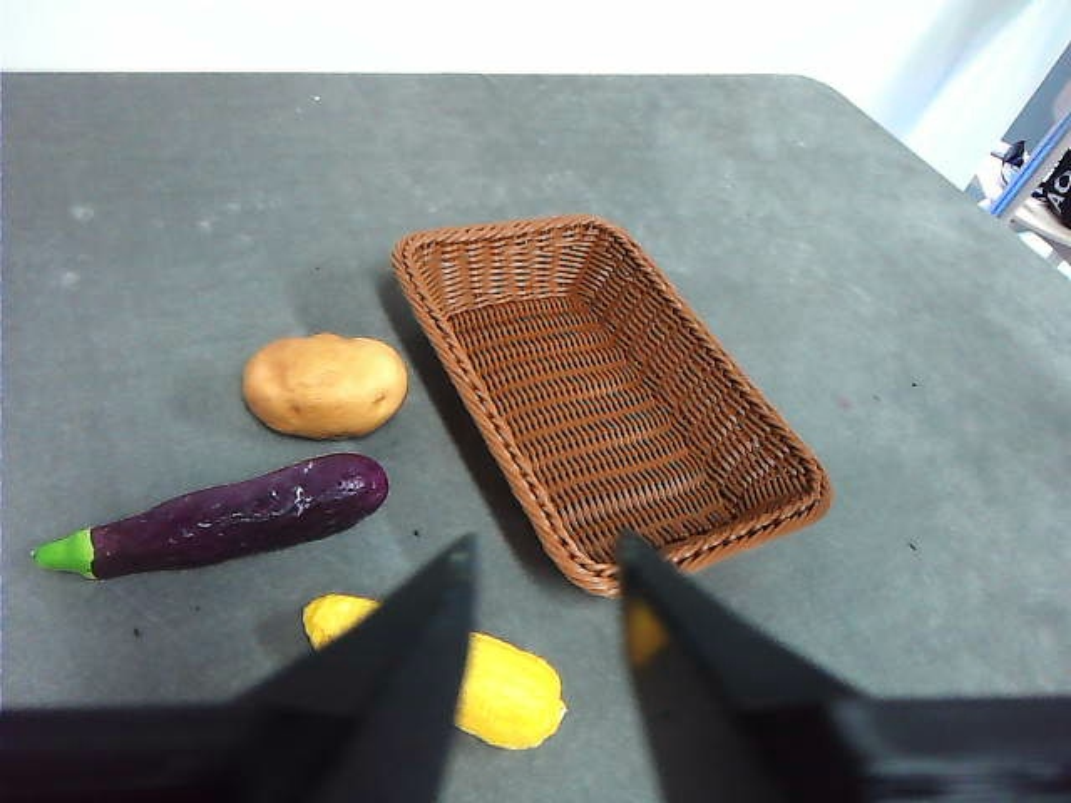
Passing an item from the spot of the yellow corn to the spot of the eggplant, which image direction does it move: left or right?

left

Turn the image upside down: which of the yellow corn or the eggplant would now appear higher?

the yellow corn

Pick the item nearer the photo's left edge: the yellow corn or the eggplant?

the eggplant

